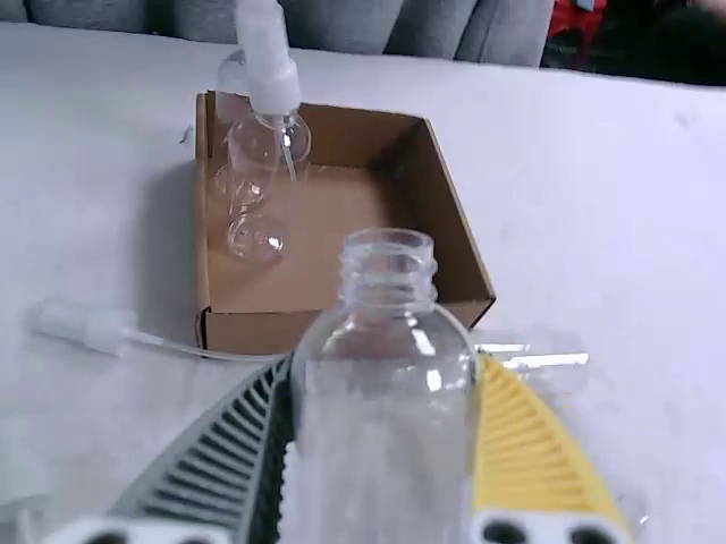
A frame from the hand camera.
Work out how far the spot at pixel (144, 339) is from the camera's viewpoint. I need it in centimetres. About 26.7 cm from the camera.
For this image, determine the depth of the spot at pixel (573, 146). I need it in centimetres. I'd say 48.4 cm.
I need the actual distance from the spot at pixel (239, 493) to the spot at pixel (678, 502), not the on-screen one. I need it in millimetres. That's roughly 305 mm.
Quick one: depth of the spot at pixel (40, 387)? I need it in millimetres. I'd say 241 mm.
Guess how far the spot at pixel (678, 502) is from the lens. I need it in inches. It's about 11.5 in away.
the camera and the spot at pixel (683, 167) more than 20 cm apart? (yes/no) Yes.
